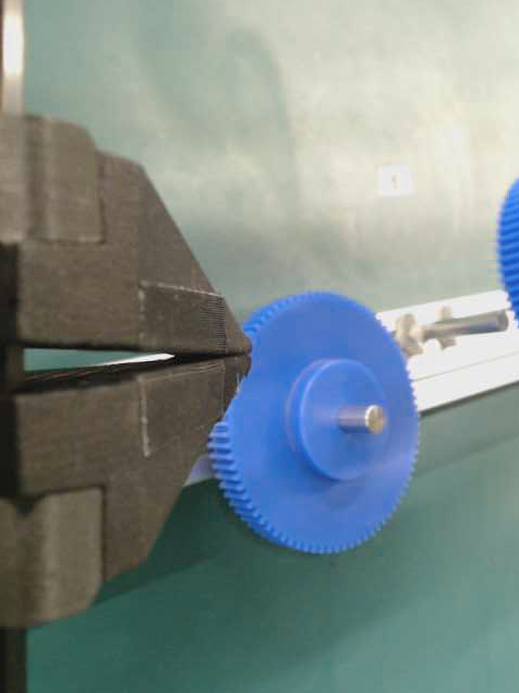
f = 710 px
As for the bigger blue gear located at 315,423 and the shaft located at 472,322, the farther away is the shaft.
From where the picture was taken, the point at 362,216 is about 0.418 m away.
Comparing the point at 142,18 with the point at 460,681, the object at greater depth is the point at 460,681.
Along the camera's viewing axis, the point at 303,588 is 0.366 m out.
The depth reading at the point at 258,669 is 0.345 m.
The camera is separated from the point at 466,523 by 0.445 m.
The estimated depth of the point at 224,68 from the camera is 0.369 m.
